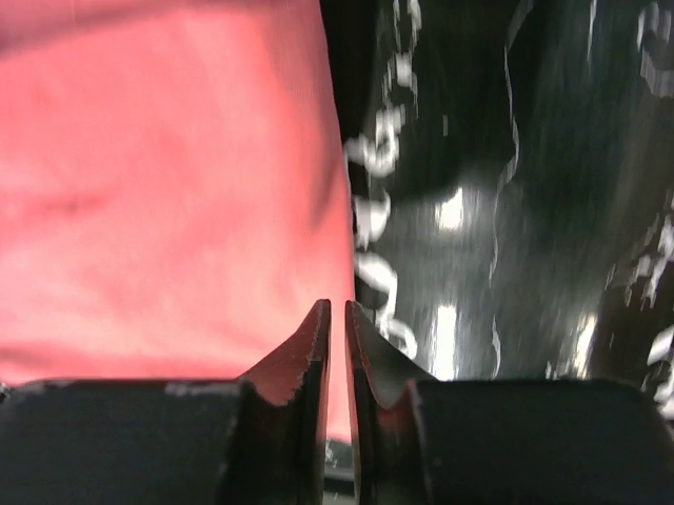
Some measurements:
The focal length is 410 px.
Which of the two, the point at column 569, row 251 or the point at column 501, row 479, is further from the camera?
point at column 569, row 251
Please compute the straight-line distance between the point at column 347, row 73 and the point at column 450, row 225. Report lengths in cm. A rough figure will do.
7
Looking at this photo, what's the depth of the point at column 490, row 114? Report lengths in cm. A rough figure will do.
14
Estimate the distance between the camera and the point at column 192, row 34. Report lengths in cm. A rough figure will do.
13
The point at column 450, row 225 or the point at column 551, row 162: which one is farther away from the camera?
point at column 450, row 225
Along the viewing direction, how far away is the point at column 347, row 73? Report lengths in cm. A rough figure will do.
14
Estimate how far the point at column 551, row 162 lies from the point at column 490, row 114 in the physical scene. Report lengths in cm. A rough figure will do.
3
